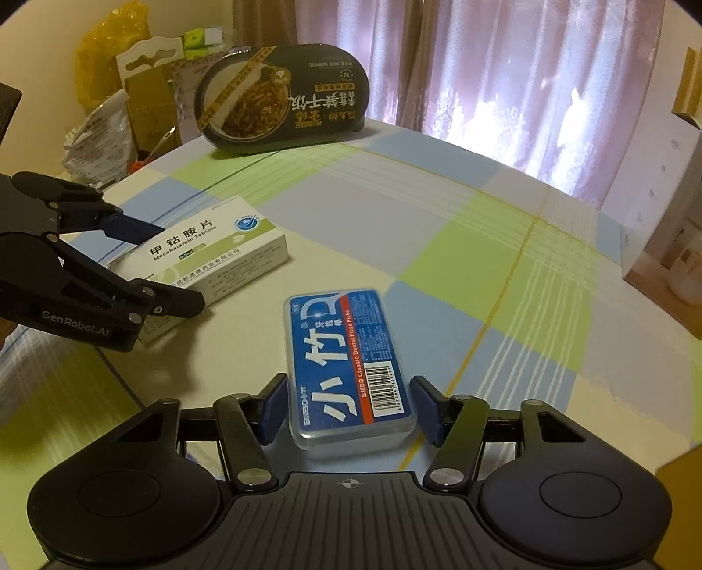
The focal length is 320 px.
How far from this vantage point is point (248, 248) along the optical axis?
0.21 m

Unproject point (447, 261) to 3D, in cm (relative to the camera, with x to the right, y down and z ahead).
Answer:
(7.6, -3.3, 24.5)

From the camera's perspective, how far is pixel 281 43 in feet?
3.87

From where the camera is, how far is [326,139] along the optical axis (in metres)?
0.37

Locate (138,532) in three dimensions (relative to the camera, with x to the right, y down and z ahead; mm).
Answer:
(-34, 37, 35)

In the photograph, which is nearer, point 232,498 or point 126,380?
point 232,498

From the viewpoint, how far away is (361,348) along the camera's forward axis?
0.14m

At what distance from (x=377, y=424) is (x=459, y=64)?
126.9 cm

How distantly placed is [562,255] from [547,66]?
1.01m

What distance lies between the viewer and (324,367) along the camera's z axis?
0.13 metres

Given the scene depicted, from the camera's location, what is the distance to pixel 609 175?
2.726ft

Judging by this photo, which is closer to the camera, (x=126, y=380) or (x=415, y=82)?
(x=126, y=380)

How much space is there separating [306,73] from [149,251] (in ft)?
0.89

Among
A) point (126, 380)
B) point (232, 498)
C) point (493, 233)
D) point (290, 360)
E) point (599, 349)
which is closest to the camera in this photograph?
point (232, 498)

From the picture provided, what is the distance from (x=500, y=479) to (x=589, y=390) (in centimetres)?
18.1

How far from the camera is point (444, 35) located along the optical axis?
836mm

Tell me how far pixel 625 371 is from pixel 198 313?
30.8cm

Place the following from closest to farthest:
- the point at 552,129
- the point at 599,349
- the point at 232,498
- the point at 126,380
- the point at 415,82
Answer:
the point at 232,498 → the point at 126,380 → the point at 599,349 → the point at 552,129 → the point at 415,82

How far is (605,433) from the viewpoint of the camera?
15.2 cm

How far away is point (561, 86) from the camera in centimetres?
75.9

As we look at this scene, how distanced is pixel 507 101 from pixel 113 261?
125.9 centimetres

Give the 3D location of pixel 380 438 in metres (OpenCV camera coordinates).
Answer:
(0.013, 0.055, 0.125)

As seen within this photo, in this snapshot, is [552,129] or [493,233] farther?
[552,129]
